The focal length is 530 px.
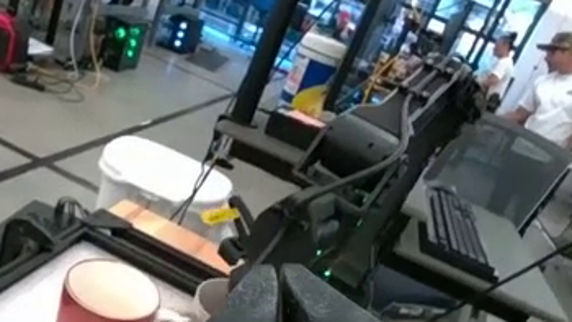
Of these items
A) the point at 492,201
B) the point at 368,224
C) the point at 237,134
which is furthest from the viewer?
the point at 492,201

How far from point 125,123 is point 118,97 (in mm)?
552

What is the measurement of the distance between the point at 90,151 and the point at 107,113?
2.323ft

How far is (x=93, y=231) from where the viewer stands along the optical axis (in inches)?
29.85

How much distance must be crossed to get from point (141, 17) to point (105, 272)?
4.885 m

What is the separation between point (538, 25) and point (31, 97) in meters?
4.442

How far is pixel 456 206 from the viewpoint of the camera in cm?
137.5

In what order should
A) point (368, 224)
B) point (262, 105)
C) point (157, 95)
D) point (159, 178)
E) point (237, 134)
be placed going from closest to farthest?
point (368, 224)
point (237, 134)
point (262, 105)
point (159, 178)
point (157, 95)

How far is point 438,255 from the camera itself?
3.520 feet

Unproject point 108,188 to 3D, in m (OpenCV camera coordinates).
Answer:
(-0.514, 0.080, 1.480)

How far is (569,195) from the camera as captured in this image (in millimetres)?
5251

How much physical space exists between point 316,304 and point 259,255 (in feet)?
1.216

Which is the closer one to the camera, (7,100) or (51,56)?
(7,100)

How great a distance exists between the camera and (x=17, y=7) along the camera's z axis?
3954mm

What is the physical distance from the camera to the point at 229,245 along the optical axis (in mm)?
587

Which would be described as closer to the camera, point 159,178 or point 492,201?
point 159,178

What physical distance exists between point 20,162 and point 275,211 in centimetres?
257.6

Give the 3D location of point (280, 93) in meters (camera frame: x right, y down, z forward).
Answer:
(-0.018, -0.157, 1.274)

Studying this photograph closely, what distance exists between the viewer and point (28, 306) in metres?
0.583

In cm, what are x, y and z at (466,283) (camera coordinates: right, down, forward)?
(34.4, 23.7, 104.3)

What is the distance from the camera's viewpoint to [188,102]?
15.532 ft

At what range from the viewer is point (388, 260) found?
1.065m
